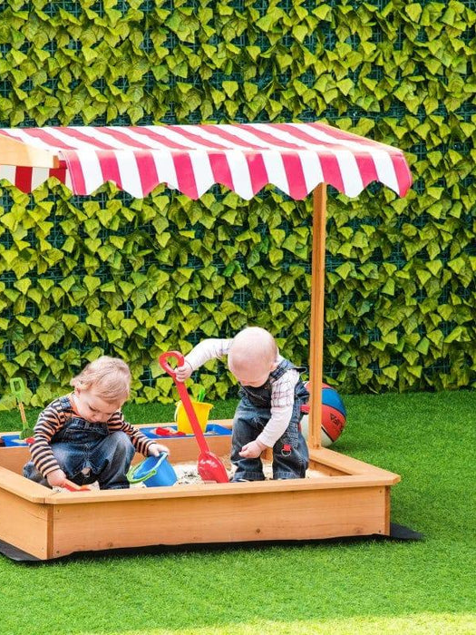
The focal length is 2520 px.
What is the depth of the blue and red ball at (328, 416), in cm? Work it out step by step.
Edge pixels: (325, 384), (325, 447)
Physical span ≈ 28.7 cm
Apparent span = 447 - 384 = 63 px
Distance from the camera = focal length * physical span / apparent span = 2520 * 28.7 / 63 = 1148.0 cm
